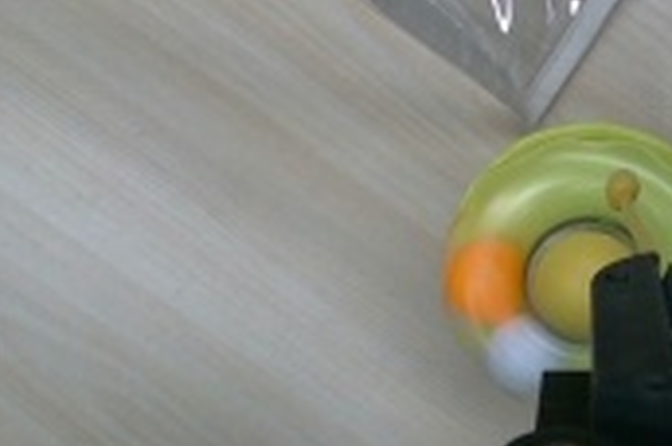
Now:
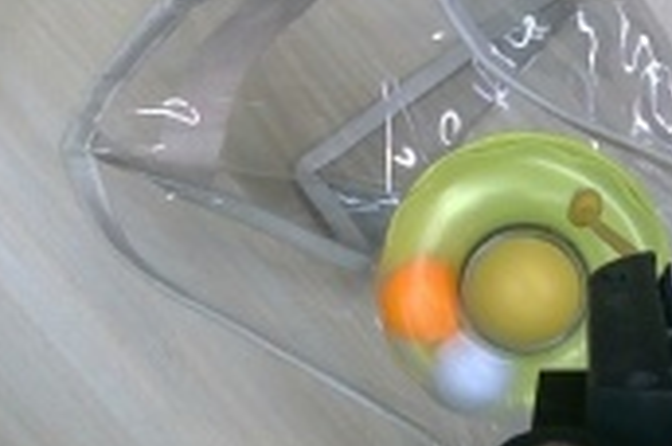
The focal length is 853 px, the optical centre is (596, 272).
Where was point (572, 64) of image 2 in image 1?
out of view
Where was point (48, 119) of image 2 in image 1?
out of view
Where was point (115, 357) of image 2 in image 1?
out of view
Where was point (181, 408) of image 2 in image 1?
out of view
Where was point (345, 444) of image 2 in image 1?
[187, 72]
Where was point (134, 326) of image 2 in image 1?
out of view
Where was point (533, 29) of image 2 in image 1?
out of view
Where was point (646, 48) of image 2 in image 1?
out of view
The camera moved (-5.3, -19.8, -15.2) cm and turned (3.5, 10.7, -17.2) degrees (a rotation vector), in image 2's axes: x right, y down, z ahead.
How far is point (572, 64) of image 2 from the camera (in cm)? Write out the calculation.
In image 1: out of view, so can't triangulate
Estimated depth ~ 46.3 cm
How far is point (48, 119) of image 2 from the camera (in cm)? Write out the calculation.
In image 1: out of view, so can't triangulate
Estimated depth ~ 41.0 cm
